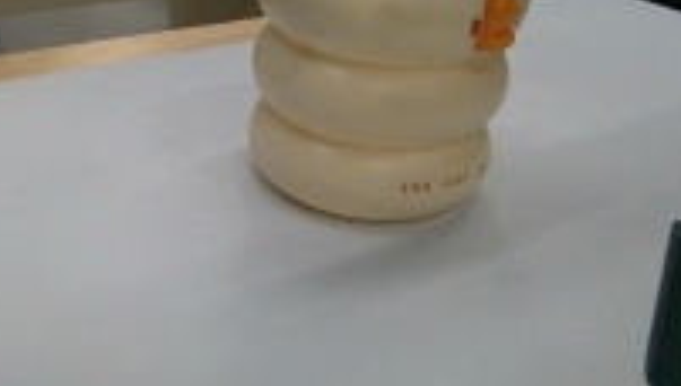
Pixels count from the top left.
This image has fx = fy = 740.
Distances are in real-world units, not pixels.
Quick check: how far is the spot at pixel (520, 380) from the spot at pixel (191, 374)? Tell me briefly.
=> Looks like 3.9 inches.
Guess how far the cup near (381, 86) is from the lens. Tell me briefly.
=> Around 10.5 inches.
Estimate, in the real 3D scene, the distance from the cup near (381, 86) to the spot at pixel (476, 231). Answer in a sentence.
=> That's roughly 3.0 inches.
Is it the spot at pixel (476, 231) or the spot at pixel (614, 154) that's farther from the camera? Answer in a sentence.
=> The spot at pixel (614, 154) is more distant.
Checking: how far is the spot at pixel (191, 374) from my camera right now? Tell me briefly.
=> 8.4 inches or so.
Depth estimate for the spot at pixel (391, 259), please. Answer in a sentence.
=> The depth is 11.0 inches.
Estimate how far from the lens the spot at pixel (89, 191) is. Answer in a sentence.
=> That's 11.6 inches.
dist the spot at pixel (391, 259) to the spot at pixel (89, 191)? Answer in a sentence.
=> I get 4.9 inches.
